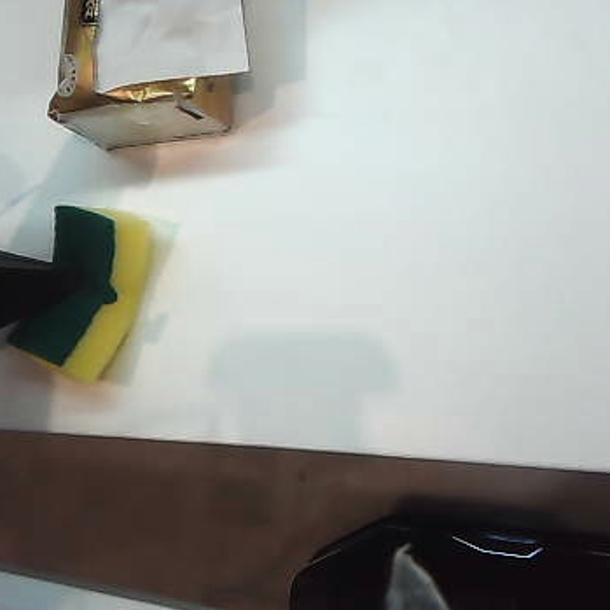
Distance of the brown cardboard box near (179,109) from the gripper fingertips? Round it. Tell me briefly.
It's 0.36 m.
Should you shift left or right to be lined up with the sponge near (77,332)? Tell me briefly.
For the sponge near (77,332), it's left.
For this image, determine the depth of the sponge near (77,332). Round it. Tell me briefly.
0.47 m, roughly.
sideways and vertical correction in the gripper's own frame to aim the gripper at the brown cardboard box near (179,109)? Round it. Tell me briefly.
Go 0.04 m left and 0.07 m down.
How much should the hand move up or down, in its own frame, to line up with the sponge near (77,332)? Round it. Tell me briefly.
Move 0.20 m down.
